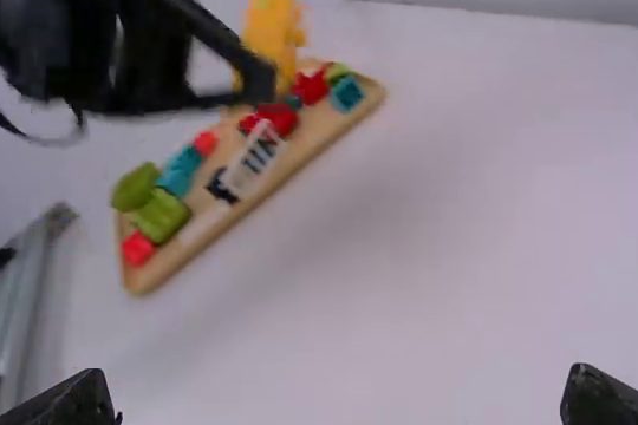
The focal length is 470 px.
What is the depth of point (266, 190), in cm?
51.7
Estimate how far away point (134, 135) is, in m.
0.809
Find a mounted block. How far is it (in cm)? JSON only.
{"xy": [163, 216], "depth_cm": 55.0}
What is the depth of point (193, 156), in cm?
65.4
